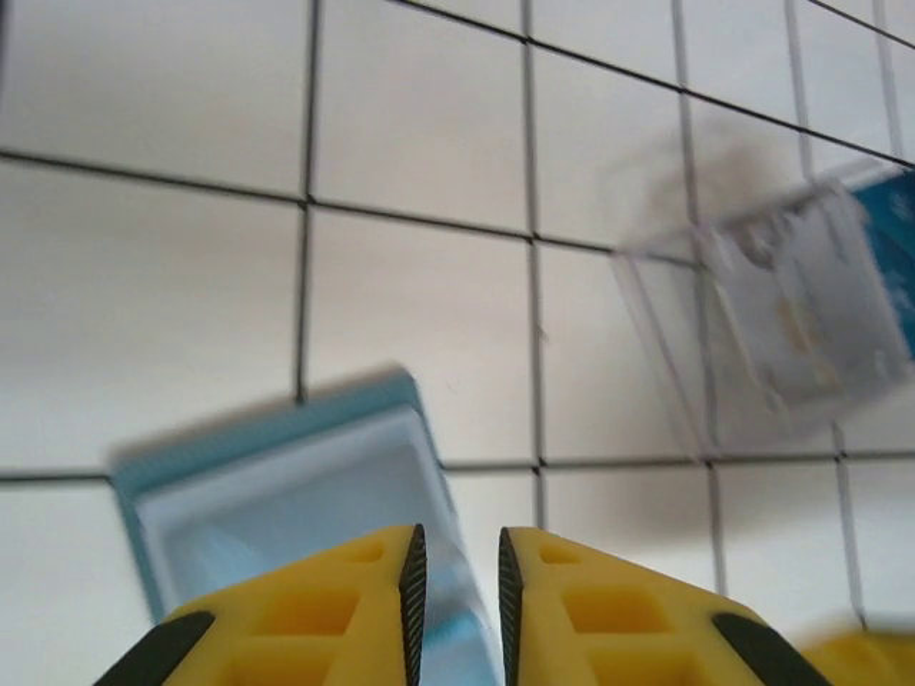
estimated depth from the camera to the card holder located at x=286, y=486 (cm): 19.6
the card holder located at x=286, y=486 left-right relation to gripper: left
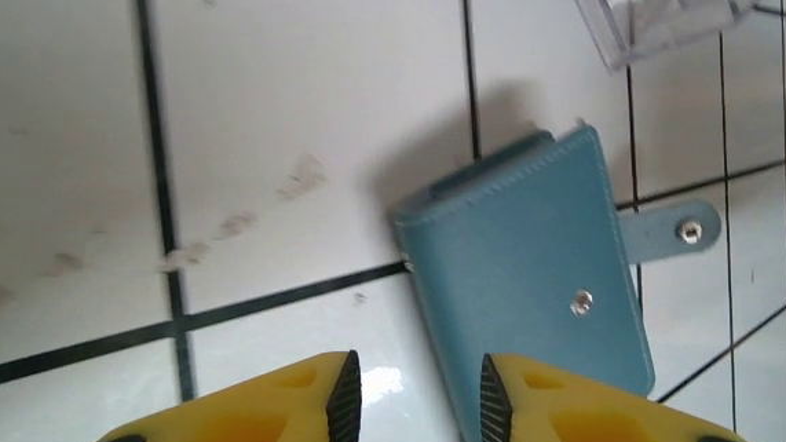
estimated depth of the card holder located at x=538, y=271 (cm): 16.6
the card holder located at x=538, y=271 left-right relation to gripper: right
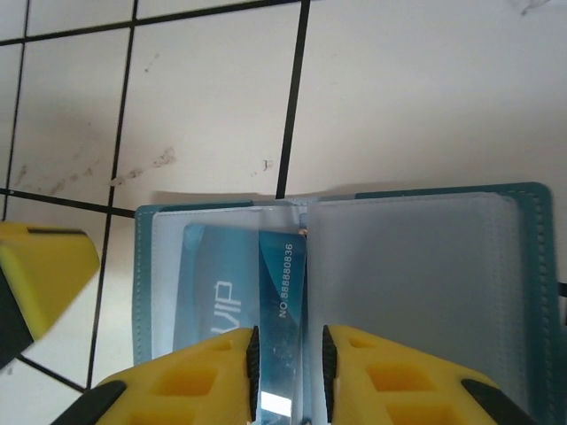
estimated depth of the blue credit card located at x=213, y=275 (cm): 14.0
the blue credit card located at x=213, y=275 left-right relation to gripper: left
